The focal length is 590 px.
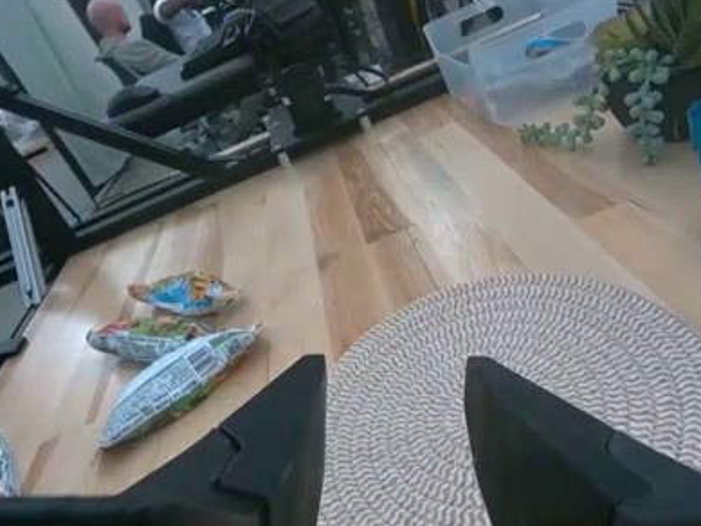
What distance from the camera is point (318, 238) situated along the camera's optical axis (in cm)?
51.2

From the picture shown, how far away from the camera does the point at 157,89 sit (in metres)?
1.11

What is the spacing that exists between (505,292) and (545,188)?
0.14 metres

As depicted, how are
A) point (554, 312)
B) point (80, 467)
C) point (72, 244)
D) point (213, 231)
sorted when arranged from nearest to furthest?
point (554, 312)
point (80, 467)
point (213, 231)
point (72, 244)

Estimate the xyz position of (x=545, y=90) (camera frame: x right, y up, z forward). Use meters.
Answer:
(0.183, 0.162, 0.557)

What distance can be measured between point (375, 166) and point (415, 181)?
0.08m

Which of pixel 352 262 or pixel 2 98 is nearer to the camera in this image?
pixel 352 262

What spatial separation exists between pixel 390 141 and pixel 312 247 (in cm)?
21.2

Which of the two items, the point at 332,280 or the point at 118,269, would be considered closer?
the point at 332,280

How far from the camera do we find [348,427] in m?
0.29

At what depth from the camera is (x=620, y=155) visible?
1.433 feet

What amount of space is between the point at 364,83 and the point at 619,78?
0.41m

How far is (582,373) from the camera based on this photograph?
0.27 metres

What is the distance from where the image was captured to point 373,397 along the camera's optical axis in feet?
1.00

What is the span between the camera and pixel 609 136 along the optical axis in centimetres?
47.2

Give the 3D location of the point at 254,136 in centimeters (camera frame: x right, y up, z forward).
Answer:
(-12.8, 17.1, 79.2)

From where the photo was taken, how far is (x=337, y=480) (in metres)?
0.27

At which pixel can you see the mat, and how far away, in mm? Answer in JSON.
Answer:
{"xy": [582, 350], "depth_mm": 281}

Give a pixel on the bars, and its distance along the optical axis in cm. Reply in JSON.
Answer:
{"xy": [177, 364], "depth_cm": 37.1}
